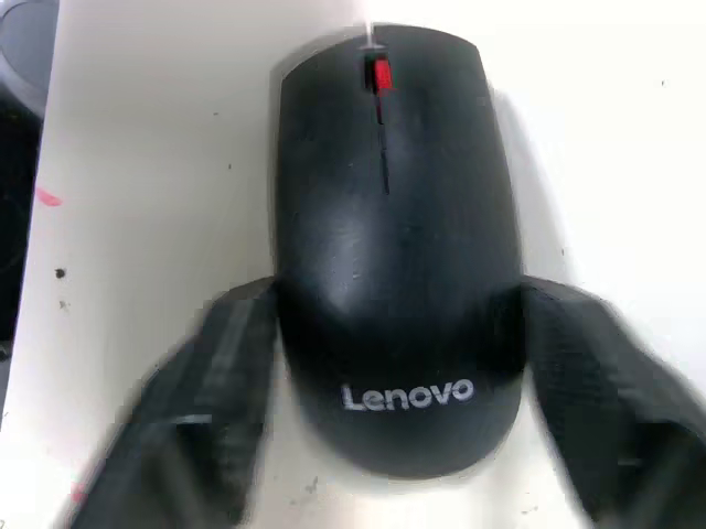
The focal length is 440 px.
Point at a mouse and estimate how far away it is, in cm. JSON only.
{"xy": [398, 239], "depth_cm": 8.7}
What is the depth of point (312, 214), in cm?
9.4
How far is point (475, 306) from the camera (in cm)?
8.5
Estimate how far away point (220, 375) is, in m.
0.060
